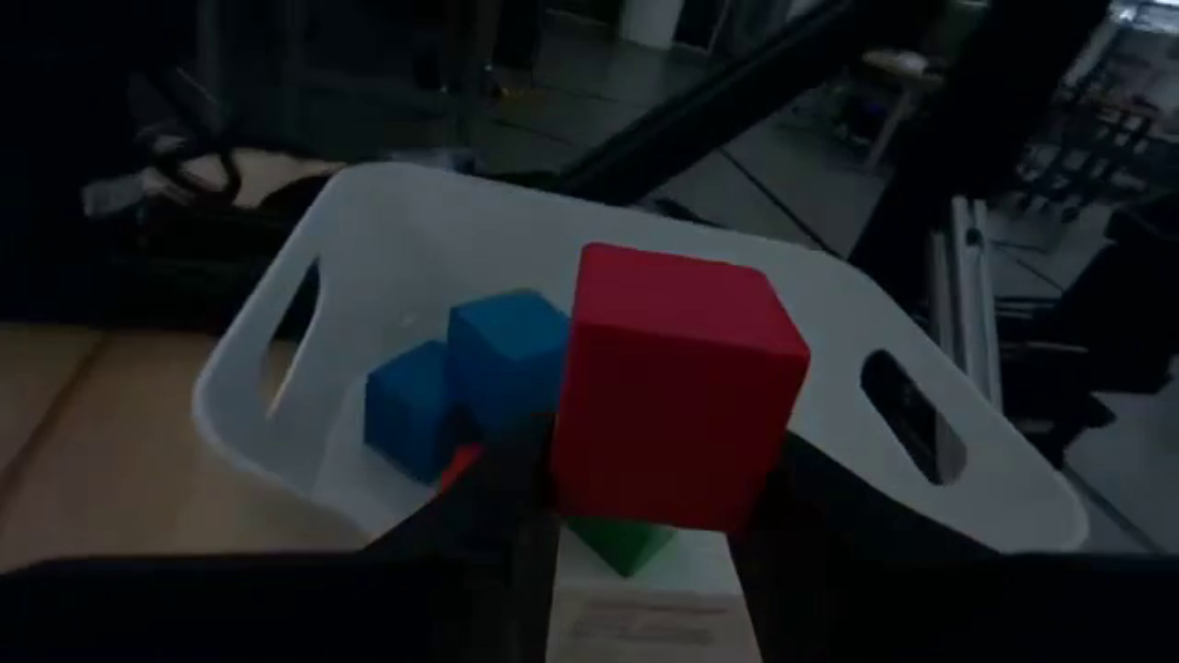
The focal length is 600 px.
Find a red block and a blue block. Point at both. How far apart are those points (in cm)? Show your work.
Red block: at (689, 356), depth ≈ 7.3 cm
Blue block: at (419, 424), depth ≈ 18.3 cm
Offset across the image ≈ 7.0 cm
Depth offset = 18.3 − 7.3 = 11.0 cm
Total distance = √(offset across the image² + depth offset²) = √(7.0² + 11.0²) = 13.0 cm
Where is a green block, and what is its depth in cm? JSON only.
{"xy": [623, 542], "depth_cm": 18.3}
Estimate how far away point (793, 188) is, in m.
3.413
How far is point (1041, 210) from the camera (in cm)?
408.1
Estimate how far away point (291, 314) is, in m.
0.239
